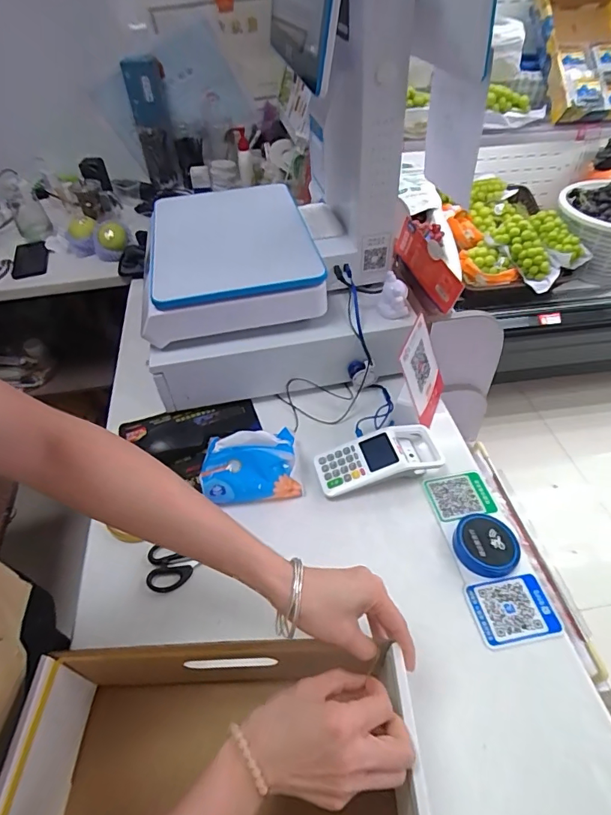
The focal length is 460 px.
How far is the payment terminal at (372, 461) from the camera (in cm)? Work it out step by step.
Edges: (317, 475), (433, 442)
Physical size: about 17.5 cm
Apparent size = sqrt((433 - 317)^2 + (475 - 442)^2) = 121 px
Distance = focal length * physical size / apparent size = 460 * 17.5 / 121 = 66.5 cm
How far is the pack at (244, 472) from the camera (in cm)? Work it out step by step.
Edges: (199, 482), (299, 482)
Physical size: about 14.2 cm
Apparent size = 299 - 199 = 100 px
Distance = focal length * physical size / apparent size = 460 * 14.2 / 100 = 65.3 cm
